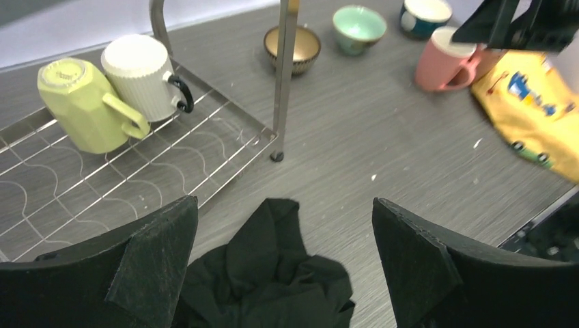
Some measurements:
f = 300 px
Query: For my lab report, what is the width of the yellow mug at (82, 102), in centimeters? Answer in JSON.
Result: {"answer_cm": 8}
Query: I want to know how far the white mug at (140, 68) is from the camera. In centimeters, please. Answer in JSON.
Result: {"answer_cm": 39}
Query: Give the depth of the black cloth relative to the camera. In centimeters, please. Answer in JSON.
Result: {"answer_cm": 36}
